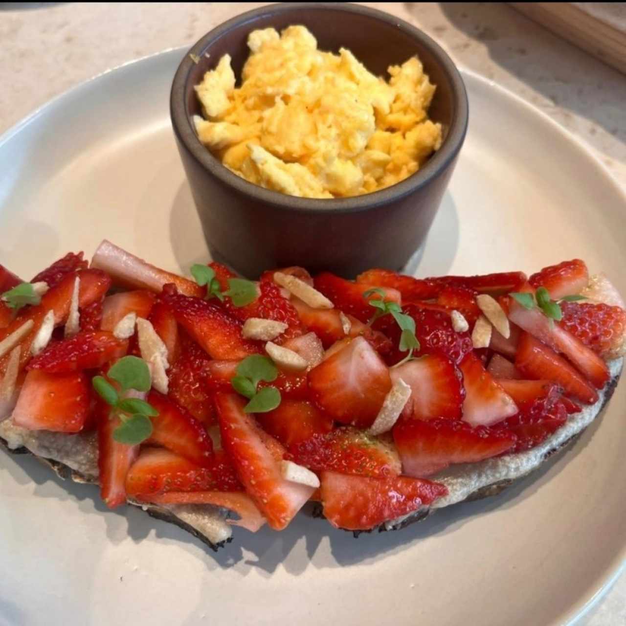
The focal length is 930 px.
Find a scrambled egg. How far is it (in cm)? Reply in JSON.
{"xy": [317, 118], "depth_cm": 27.0}
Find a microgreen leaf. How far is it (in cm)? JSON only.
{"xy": [131, 373], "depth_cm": 23.9}
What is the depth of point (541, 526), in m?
0.256
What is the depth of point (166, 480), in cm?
23.7
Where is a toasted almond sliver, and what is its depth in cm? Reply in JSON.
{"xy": [74, 312], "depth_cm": 25.2}
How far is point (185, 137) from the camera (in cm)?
26.5
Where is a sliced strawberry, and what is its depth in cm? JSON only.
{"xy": [258, 464], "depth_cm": 23.4}
